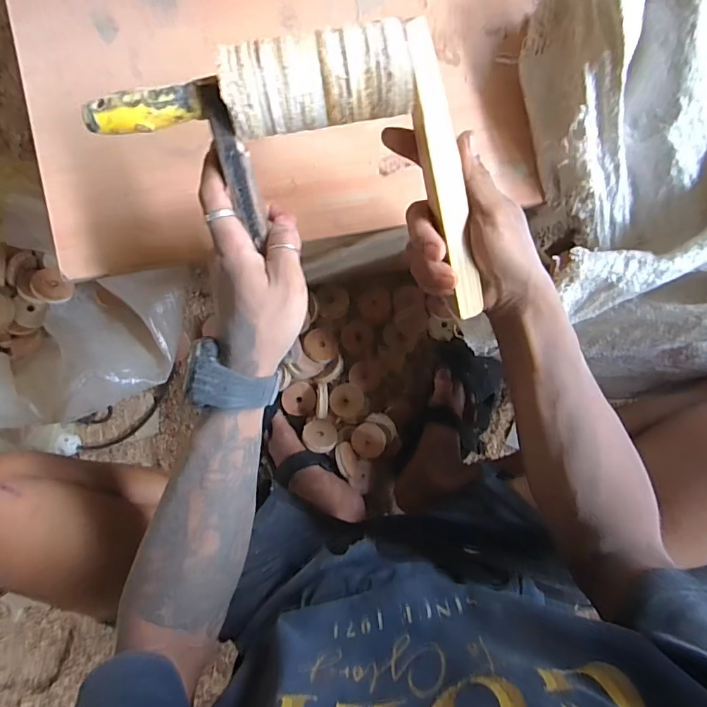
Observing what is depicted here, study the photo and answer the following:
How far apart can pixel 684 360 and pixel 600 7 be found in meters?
0.317

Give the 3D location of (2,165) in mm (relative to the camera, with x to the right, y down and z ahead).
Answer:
(-416, -223, 535)

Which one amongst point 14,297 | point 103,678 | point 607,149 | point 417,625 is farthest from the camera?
point 14,297

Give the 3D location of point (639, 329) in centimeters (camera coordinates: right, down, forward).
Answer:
(25.9, -2.1, 40.9)

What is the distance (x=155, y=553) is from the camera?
315 millimetres

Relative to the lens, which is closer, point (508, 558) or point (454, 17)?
point (454, 17)

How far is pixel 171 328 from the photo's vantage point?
0.623m

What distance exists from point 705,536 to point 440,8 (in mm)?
509

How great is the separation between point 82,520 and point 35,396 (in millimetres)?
180

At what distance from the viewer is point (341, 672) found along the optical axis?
293mm

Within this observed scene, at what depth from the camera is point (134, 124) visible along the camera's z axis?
10.91 inches

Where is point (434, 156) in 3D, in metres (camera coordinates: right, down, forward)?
(0.052, -0.126, 0.290)

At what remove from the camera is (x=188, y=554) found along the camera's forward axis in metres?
0.314

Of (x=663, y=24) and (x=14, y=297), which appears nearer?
(x=663, y=24)

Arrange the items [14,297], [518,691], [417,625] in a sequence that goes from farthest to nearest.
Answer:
1. [14,297]
2. [417,625]
3. [518,691]

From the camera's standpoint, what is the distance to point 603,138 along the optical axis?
0.368m

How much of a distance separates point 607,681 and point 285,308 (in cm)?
28.8

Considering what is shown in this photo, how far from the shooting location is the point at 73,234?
0.384m

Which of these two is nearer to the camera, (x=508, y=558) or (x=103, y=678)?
(x=103, y=678)

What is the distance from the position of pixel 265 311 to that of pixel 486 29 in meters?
0.336

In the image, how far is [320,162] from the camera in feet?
1.300

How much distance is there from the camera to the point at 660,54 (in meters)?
0.348

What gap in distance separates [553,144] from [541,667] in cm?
38.8
